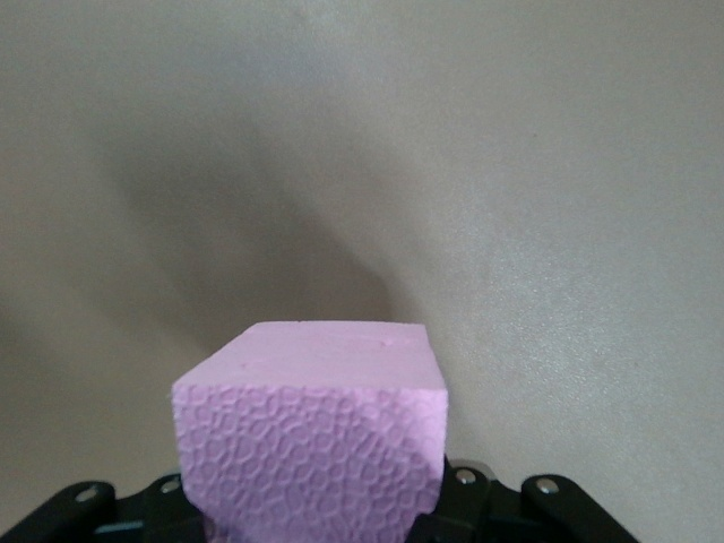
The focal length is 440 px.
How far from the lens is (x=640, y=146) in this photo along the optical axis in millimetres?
183

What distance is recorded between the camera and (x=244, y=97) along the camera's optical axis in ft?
0.637

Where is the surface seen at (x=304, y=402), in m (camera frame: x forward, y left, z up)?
(0.098, 0.013, -0.029)

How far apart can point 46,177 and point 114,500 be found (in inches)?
6.70

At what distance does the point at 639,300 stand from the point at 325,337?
142mm

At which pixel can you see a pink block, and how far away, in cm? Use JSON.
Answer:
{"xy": [311, 453], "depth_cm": 10.0}

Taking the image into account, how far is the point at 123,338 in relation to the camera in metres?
0.214

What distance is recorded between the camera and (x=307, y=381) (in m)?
0.101

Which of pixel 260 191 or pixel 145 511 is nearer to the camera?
pixel 145 511

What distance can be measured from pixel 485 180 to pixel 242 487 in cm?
15.0

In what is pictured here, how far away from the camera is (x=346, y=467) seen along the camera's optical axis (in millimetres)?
101

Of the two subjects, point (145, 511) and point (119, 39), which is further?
point (119, 39)

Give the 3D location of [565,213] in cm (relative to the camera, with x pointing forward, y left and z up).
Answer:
(18.9, -8.7, 2.6)

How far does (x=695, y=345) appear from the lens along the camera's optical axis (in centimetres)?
19.0

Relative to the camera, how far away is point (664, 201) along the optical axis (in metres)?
0.185

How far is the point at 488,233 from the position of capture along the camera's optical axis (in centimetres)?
19.2

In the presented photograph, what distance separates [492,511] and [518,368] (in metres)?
0.103

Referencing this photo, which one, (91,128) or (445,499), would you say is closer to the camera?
(445,499)
